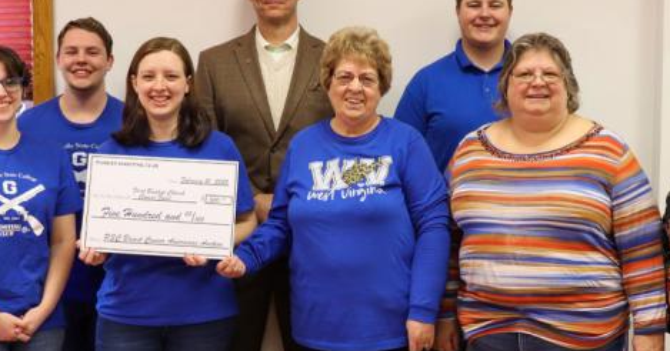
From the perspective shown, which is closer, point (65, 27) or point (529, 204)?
point (529, 204)

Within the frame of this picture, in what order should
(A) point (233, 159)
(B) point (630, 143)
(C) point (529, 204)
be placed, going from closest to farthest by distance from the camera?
(C) point (529, 204) → (A) point (233, 159) → (B) point (630, 143)

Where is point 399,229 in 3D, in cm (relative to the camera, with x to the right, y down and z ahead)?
(17, 14, 217)

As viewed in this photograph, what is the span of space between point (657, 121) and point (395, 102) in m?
0.93

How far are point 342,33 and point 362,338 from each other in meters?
0.82

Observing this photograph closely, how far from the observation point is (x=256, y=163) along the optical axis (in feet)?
8.98

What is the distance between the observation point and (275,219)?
2.35 m

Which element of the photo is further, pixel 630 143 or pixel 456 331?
pixel 630 143

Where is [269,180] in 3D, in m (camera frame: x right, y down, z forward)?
(-0.21, 0.02, 2.72)

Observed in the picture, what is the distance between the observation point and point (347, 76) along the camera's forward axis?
2.22 m

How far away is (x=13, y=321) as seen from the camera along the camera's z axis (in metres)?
2.12

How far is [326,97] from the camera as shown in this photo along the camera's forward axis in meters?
2.75

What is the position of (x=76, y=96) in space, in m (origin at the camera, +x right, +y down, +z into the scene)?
(-0.82, -0.25, 2.66)

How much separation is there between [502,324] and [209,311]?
0.78 metres

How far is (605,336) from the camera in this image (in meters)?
2.02

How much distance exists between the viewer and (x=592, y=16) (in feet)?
10.0

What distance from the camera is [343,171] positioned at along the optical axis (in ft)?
7.21

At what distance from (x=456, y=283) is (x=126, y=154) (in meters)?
0.96

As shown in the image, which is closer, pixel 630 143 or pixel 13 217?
pixel 13 217

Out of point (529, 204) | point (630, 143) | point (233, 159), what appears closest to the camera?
point (529, 204)

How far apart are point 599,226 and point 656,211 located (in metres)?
0.16

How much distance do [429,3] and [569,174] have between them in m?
1.22

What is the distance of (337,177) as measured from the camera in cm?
219
